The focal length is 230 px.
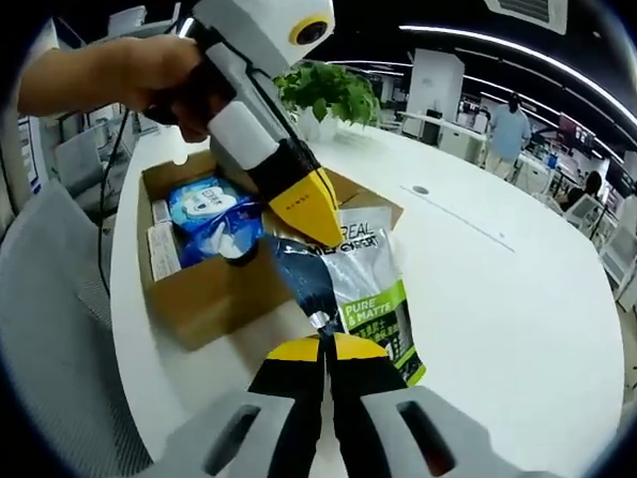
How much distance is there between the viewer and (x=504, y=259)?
11.37 inches

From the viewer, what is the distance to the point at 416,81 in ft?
13.52

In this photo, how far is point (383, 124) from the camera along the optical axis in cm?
309.2

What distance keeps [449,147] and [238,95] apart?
10.673 feet

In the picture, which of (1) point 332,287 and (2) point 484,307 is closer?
(1) point 332,287

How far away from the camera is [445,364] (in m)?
0.17

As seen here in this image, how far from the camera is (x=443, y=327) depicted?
200 mm

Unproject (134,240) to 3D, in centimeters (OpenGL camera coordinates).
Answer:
(-30.2, -0.4, -27.9)

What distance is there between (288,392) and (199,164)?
39.4cm

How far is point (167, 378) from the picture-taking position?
0.14m

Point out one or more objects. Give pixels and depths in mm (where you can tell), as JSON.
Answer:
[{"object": "white table", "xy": [518, 305]}, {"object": "open brown cardboard shoe box", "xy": [213, 294], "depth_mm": 151}]

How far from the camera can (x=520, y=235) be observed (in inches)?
14.05

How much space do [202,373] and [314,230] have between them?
160mm

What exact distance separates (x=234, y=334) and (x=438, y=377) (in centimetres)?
19.3

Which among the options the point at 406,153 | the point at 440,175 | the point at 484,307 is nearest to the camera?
the point at 484,307

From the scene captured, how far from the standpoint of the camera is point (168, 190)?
0.33m

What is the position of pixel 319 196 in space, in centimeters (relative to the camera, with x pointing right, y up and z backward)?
(0.0, 2.1, -11.3)
